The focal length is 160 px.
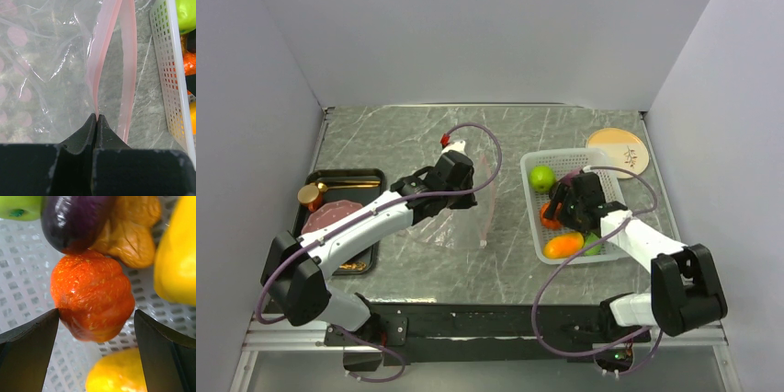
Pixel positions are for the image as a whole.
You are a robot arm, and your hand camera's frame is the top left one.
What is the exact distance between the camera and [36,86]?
0.28 metres

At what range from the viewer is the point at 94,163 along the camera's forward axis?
0.03m

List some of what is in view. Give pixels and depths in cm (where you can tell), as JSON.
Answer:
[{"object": "zipper", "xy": [98, 61]}, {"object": "clear zip-top bag", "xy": [36, 61]}, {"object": "basket wall", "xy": [171, 81], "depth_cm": 27.5}]

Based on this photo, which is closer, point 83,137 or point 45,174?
point 45,174

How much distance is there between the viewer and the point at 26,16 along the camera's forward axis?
266 millimetres

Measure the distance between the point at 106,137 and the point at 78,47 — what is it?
0.775ft

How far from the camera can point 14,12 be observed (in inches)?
10.26

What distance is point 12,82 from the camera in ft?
0.89

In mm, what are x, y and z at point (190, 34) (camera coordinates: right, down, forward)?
(172, -118, 288)

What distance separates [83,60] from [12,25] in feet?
0.41

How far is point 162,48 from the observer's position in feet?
0.94

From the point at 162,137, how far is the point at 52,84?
267 mm

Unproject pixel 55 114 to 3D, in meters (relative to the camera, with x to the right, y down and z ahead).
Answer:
(-0.078, 0.030, 0.294)

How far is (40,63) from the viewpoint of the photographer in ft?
0.92

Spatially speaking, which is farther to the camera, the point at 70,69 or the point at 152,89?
the point at 152,89

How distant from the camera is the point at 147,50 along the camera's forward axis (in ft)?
1.08

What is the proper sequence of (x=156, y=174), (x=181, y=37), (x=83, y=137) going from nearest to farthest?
(x=156, y=174)
(x=83, y=137)
(x=181, y=37)

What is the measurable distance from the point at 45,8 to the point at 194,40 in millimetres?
270
